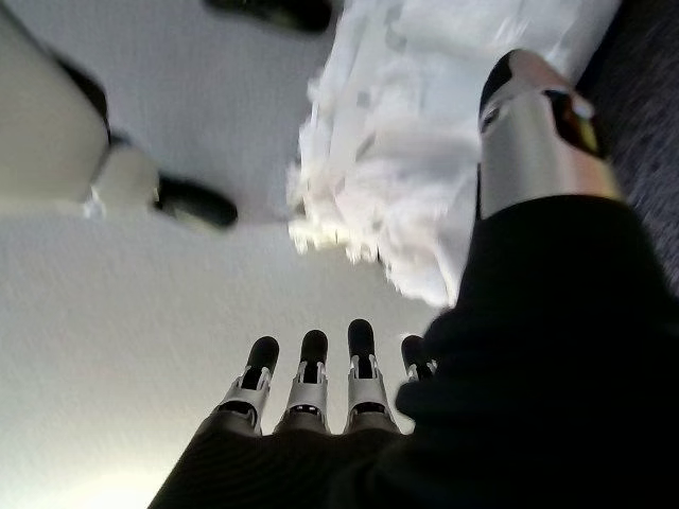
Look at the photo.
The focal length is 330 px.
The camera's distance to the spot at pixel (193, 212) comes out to 425 mm.
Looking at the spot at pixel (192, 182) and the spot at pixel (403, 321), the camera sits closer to the spot at pixel (192, 182).
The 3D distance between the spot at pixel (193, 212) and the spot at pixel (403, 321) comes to 344 mm.
